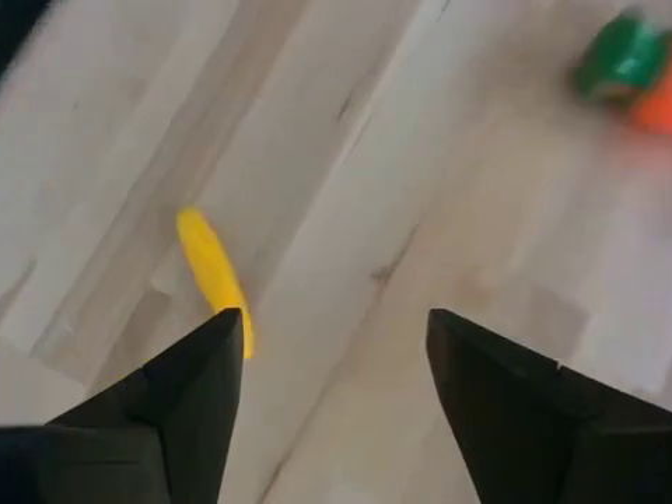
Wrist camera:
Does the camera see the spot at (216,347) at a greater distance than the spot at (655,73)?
no
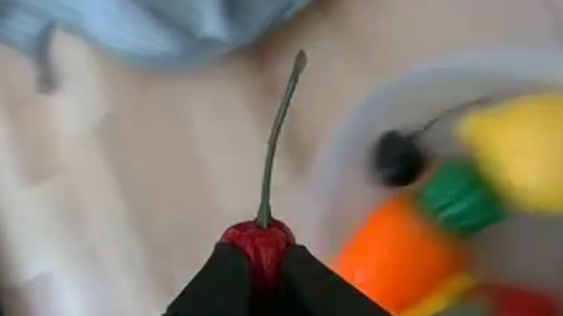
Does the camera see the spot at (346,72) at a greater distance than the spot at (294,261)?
yes
